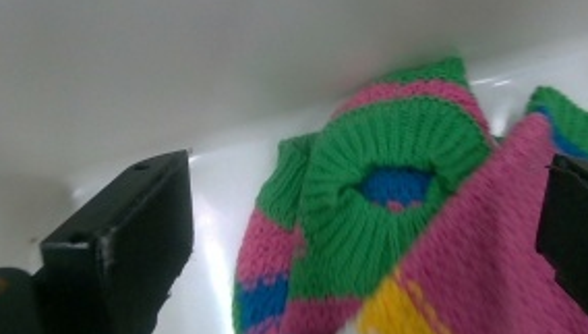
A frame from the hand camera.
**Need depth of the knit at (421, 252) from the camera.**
The depth is 10.4 centimeters.

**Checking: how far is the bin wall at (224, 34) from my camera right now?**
About 12.5 centimeters from the camera.

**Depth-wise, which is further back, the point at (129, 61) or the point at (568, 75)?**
The point at (568, 75) sits farther back.

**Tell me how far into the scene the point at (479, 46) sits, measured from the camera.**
The camera is 15.5 centimeters from the point at (479, 46).

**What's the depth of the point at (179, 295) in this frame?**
16.4 centimeters or so.

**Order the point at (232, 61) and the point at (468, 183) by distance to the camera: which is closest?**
The point at (468, 183) is closest.

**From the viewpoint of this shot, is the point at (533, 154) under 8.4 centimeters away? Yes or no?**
no

